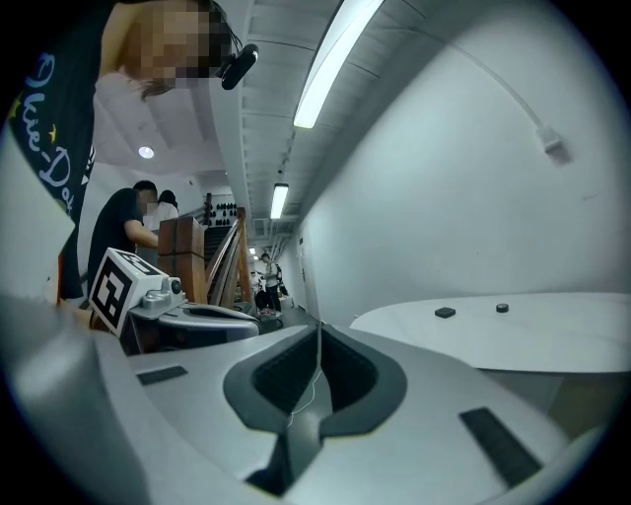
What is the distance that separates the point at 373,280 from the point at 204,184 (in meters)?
6.239

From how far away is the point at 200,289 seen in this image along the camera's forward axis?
521 millimetres

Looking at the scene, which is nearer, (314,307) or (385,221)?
(385,221)

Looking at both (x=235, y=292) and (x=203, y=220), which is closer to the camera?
(x=235, y=292)

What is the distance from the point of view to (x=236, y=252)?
192.4cm

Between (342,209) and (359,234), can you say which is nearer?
(359,234)

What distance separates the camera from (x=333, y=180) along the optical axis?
5.959 feet

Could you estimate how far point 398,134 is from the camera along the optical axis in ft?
2.760

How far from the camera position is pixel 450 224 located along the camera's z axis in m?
0.654

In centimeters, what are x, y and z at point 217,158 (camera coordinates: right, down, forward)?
(-316.8, -297.9, 369.9)

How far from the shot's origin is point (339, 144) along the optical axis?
5.169 ft

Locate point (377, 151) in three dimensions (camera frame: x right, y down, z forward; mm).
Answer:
(503, -866, 1078)

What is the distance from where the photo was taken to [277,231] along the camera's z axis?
424.6 cm

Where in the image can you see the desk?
(512, 335)

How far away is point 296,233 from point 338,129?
264.1 centimetres

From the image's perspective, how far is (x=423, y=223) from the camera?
814 mm

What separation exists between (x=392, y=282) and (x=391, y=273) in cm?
7.1

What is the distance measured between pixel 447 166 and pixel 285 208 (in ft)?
10.300
